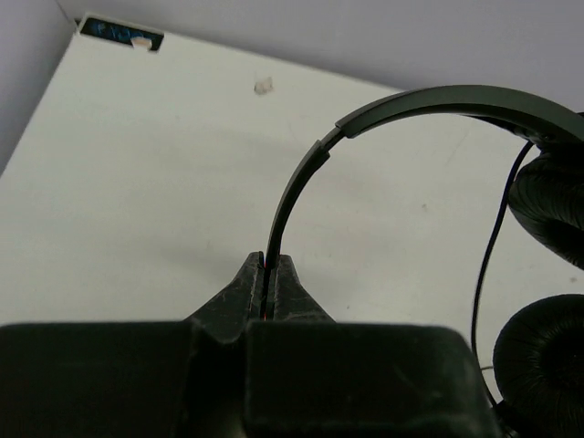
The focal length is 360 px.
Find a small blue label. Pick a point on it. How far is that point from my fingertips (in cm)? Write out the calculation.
Where the fingertips would meet: pixel (272, 262), depth ≈ 14.9 cm
Small blue label: pixel (121, 34), depth ≈ 49.4 cm
Ahead = object depth - fingertip depth = 49.4 - 14.9 = 34.5 cm
Right of the fingertips ≈ -22.2 cm
Down from the fingertips ≈ -27.9 cm
Total distance = √(ahead² + right² + down²) = √(34.5² + (-22.2)² + (-27.9)²) = 49.6 cm
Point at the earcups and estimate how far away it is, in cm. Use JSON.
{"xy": [547, 202], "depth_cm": 13.1}
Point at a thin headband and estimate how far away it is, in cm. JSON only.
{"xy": [365, 113], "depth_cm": 11.3}
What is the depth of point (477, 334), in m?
0.413
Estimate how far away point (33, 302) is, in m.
0.376
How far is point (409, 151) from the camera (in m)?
0.480
